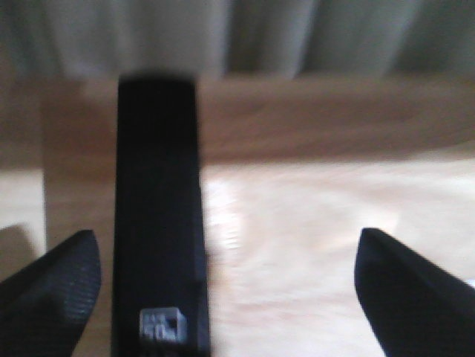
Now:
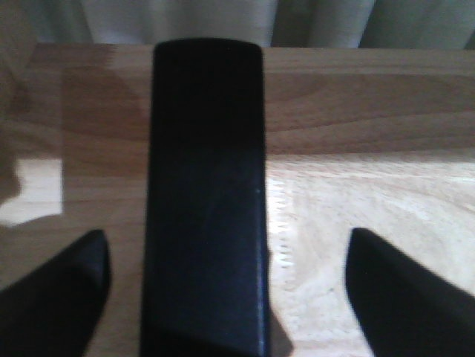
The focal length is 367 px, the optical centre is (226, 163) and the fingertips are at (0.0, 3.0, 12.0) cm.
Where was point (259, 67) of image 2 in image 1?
[193, 97]
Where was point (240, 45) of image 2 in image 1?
[179, 83]
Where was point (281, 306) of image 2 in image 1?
[229, 279]
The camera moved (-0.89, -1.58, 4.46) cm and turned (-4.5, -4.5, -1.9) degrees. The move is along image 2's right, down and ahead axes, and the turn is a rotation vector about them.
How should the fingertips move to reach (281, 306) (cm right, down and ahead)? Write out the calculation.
Match in image 1: (229, 279)
Lens distortion: small
With the camera's turn undone = (229, 279) rotated by (4.5, 4.5, 1.9) degrees = (254, 249)
Parallax in y = 249 - 306 = -57 px
Pixels from centre = 249 - 163 = 86 px
Depth = (focal length × move down - pixels from centre × move ahead) / parallax = (367 × (-1.58) - 86 × 4.46) / (-57) = (-579.86 - 383.56) / (-57) = -963.42 / (-57) = 16.9 cm
Right of the camera = (x - centre x) × depth / focal length = (281 - 226) × 16.9 / 367 = 2.5 cm
Down from the camera = (y - centre y) × depth / focal length = (306 - 163) × 16.9 / 367 = 6.6 cm
From the fingertips = (right, down, depth) - fingertips = (2.5, 6.6, 16.9) - (0.0, 3.0, 12.0) = (2.5, 3.6, 4.9) cm
Would the fingertips close on that exact spot? no
